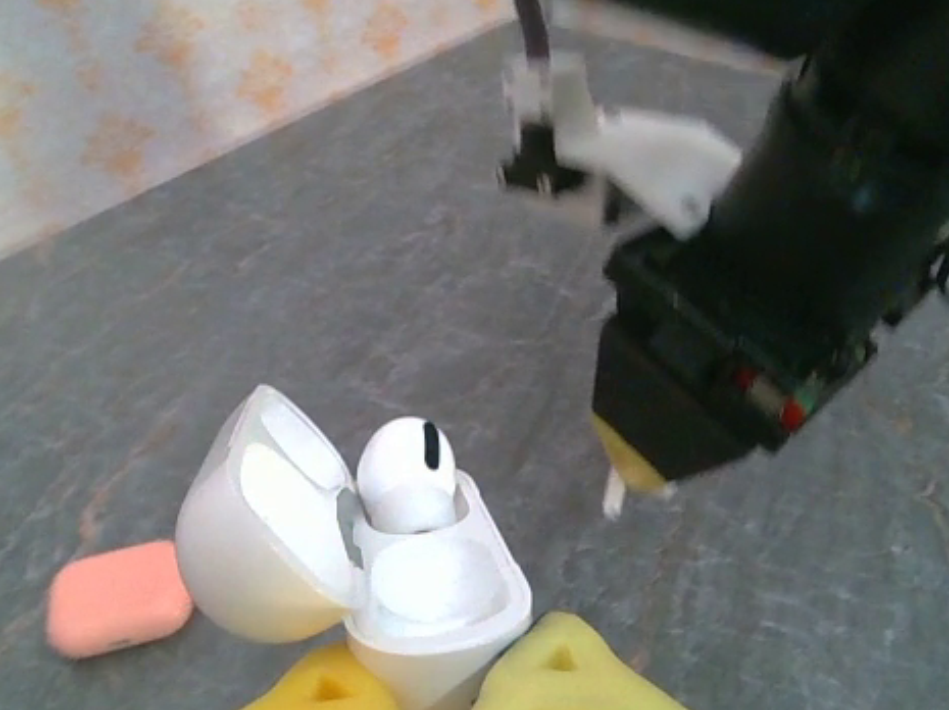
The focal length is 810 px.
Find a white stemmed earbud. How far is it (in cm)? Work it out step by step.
Position in the image: (405, 470)
Opposite edges: (358, 476), (454, 476)
Apparent size = 454 - 358 = 96 px
True size ≈ 1.4 cm
Distance from the camera = focal length · true size / apparent size = 810 · 1.4 / 96 = 11.8 cm
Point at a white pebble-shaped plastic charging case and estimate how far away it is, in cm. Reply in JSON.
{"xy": [431, 604], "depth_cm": 8.7}
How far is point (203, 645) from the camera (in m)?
0.333
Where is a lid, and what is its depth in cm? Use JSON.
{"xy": [268, 572], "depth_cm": 8.0}
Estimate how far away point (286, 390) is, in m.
0.446
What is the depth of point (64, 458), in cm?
42.1
